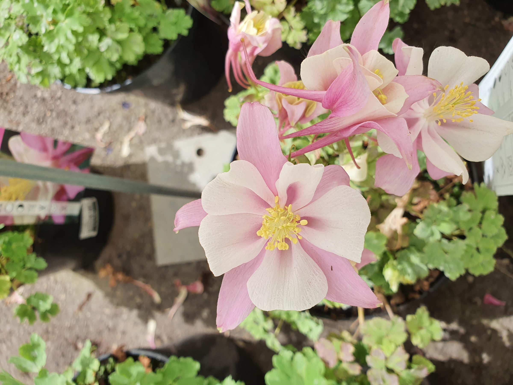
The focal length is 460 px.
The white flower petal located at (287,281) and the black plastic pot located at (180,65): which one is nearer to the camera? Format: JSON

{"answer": "white flower petal"}

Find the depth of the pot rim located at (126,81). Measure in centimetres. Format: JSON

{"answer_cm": 37.9}

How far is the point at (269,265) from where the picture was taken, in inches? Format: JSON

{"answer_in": 6.9}

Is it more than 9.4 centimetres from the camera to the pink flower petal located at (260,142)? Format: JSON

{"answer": true}

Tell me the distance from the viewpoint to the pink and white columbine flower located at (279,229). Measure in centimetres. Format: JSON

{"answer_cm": 17.9}

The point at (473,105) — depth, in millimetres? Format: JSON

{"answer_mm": 185}

